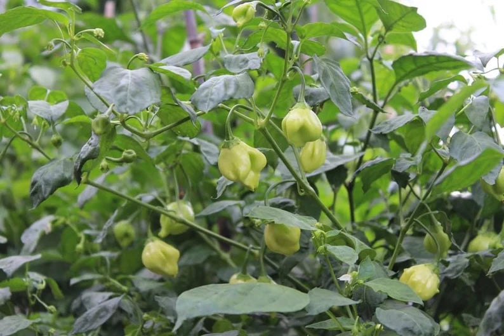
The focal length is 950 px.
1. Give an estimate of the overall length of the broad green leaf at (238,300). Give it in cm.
10.1 cm
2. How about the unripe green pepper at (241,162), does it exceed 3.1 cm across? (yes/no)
Yes
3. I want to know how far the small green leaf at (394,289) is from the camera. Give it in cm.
79.6 cm
